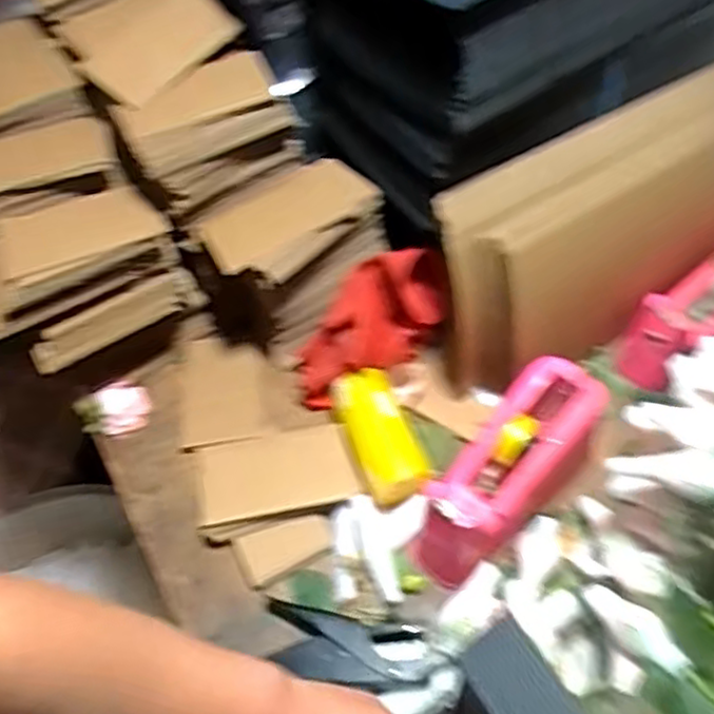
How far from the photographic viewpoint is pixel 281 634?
2.109 ft

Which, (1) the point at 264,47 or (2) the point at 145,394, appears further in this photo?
(2) the point at 145,394

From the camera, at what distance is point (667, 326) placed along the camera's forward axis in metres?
0.674

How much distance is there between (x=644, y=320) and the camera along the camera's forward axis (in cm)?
68.8

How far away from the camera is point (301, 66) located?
726 mm

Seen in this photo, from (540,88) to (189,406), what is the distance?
473 mm

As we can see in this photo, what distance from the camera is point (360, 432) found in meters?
0.689

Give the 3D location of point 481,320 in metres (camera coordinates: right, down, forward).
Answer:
(0.113, -0.034, 0.665)

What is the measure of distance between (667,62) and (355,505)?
1.623 ft

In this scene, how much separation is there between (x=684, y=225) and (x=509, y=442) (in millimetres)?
267

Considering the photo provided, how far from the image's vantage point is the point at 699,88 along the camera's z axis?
674mm

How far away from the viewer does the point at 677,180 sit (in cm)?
62.3

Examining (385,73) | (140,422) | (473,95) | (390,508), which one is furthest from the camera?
(140,422)

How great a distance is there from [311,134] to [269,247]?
0.129 m

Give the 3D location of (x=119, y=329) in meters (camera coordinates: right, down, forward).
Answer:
(-0.238, -0.028, 0.741)

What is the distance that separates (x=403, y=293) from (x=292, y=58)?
26.0 cm

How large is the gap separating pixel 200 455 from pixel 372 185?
0.322m

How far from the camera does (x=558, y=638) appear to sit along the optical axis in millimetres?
604

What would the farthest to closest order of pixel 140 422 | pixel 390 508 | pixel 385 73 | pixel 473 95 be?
pixel 140 422, pixel 390 508, pixel 385 73, pixel 473 95

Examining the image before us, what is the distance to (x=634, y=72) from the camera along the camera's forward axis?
0.638m

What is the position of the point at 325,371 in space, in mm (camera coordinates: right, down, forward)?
(-32, 14, 745)

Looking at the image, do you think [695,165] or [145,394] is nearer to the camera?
[695,165]
